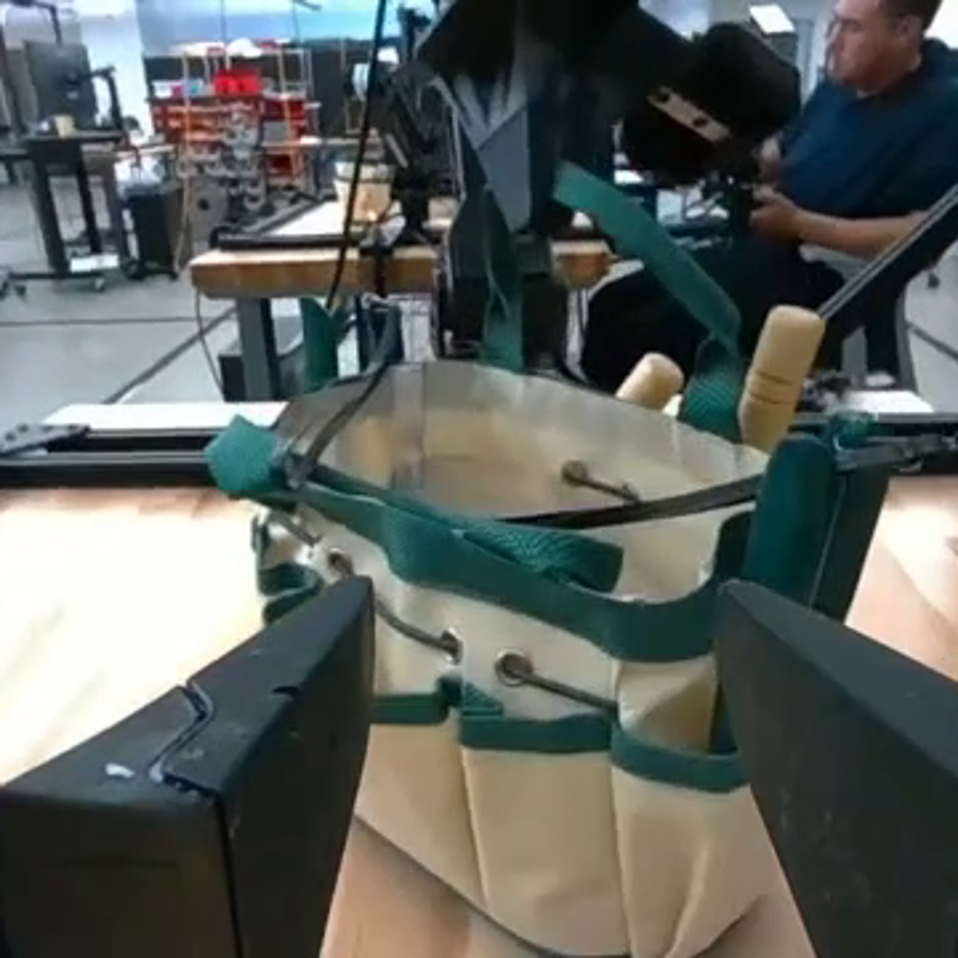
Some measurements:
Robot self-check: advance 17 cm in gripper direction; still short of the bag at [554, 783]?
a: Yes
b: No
b
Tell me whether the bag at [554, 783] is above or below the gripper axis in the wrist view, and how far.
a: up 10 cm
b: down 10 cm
b
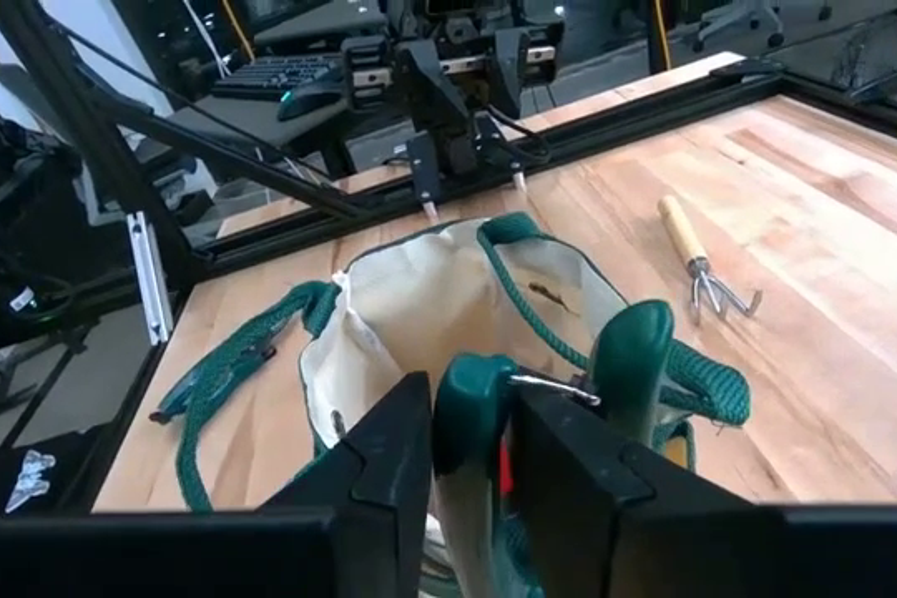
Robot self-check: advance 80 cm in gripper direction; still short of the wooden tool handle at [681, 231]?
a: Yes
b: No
b
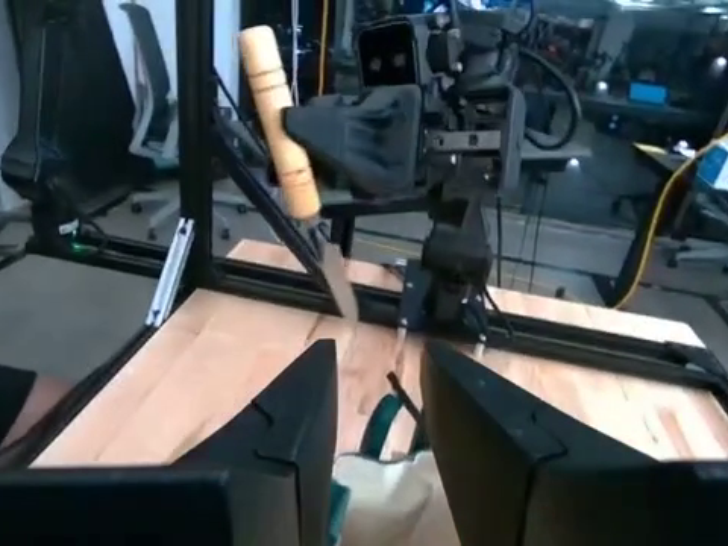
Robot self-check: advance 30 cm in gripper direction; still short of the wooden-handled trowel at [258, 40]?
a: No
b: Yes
a
